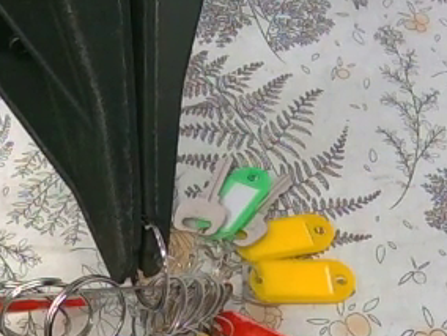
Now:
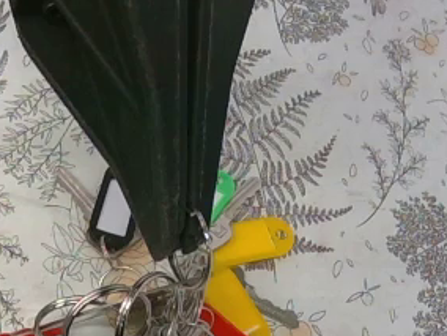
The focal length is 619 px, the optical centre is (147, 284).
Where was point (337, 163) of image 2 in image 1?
[355, 151]
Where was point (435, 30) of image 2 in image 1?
[422, 9]
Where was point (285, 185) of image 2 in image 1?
[307, 183]
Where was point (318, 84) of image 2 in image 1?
[318, 82]
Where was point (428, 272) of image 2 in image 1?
out of view
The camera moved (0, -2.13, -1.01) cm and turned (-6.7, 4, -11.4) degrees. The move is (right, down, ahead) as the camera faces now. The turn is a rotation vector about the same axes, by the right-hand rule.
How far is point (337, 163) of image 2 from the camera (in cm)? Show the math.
In image 1: (355, 151)
Lens distortion: small
Without the rotation = (355, 151) rotated by (6.7, -4, 11.4) degrees = (343, 118)
Shift in y = 118 - 163 = -45 px
Pixels from centre = 118 - 284 = -166 px
Depth = (focal length × move down - pixels from centre × move ahead) / shift = (619 × (-2.13) - (-166) × (-1.01)) / (-45) = (-1318.47 - 167.66) / (-45) = -1486.13 / (-45) = 33.0 cm
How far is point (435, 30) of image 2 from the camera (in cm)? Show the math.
In image 1: (422, 9)
Lens distortion: small
Without the rotation = (422, 9) rotated by (6.7, -4, 11.4) degrees = (442, -13)
Shift in y = -13 - 30 = -43 px
Pixels from centre = -13 - 284 = -297 px
Depth = (focal length × move down - pixels from centre × move ahead) / shift = (619 × (-2.13) - (-297) × (-1.01)) / (-43) = (-1318.47 - 299.97) / (-43) = -1618.44 / (-43) = 37.6 cm
